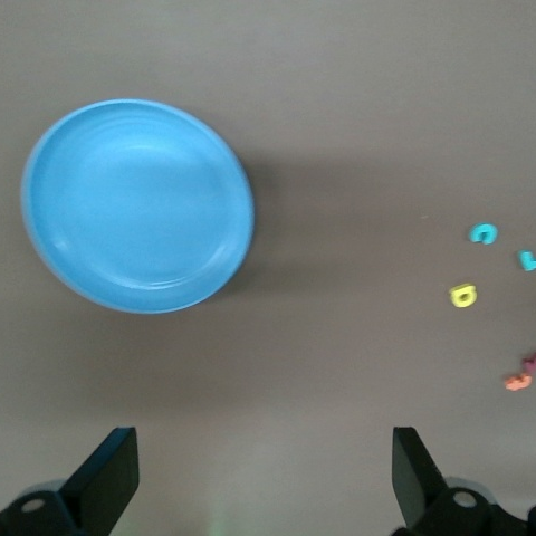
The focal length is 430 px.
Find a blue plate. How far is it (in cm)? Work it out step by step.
Position in the image: (137, 207)
Edges: (21, 206), (252, 206)
Size in pixels = 252 - 21 = 231 px
Actual size ~ 19.9 cm
Distance from the camera = focal length * actual size / size in pixels = 430 * 19.9 / 231 = 37.0 cm
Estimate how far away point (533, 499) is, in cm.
64.8
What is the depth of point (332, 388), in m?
0.521
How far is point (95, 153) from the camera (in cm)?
38.0
